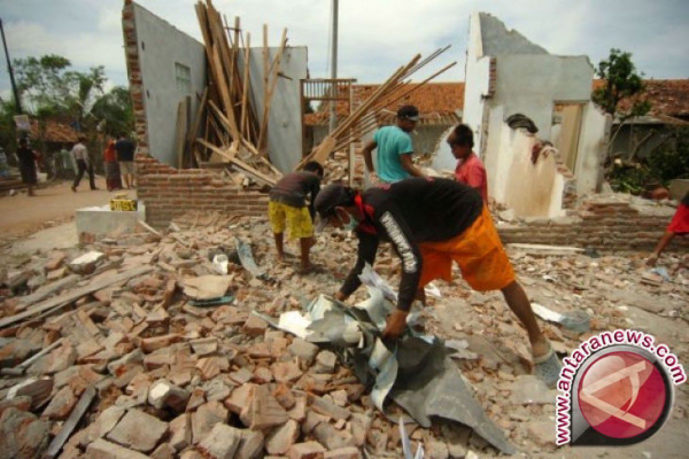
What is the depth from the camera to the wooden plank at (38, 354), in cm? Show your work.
Edges: (21, 368), (63, 337)
True size parallel to the image plane ≈ 37.2 cm
Size in the image = √((63 − 21)² + (368 − 337)²) = 52 px
Focal length ≈ 390 px
Depth = focal length × true size / size in the image = 390 × 37.2 / 52 = 279.0 cm
